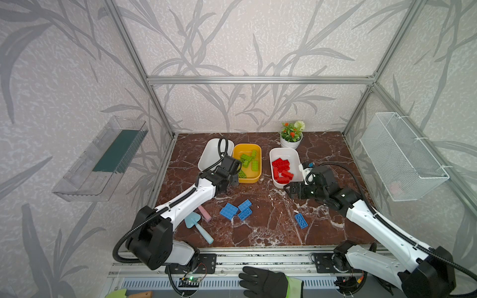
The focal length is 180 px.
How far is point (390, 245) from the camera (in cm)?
45.3
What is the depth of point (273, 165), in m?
1.038
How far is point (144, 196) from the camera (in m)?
0.974
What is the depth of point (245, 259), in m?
0.773
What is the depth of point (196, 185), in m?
0.542
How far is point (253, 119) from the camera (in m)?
1.197
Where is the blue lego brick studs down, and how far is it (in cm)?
(245, 213), 87.0 cm
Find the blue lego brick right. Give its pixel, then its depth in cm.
(301, 222), 84.3 cm
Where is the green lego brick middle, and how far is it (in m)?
(255, 167), 1.033 m
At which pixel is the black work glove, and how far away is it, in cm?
(253, 280), 70.0 cm
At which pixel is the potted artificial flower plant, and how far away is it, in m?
(291, 135), 1.017 m
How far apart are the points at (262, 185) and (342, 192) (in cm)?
47.4
